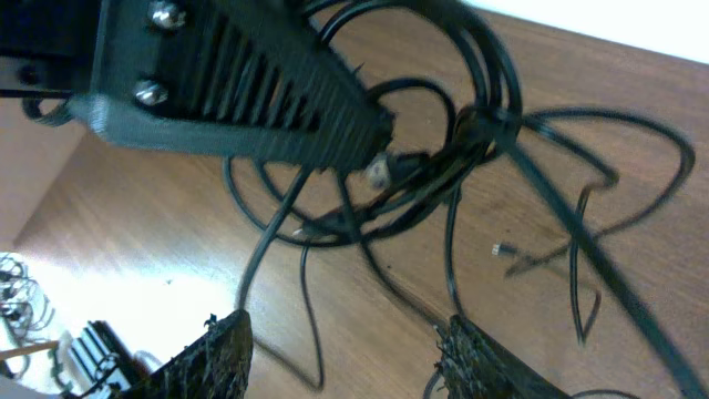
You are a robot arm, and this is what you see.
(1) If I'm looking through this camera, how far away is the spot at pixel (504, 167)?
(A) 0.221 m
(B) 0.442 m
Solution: B
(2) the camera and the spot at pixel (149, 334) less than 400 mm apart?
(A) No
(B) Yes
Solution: A
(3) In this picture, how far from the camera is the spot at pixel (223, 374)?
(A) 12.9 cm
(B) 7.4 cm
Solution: B
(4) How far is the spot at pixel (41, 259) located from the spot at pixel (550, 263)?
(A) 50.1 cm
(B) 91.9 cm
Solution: B
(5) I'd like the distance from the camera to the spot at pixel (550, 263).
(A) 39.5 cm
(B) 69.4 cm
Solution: A
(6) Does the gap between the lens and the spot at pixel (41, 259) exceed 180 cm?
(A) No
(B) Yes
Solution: A
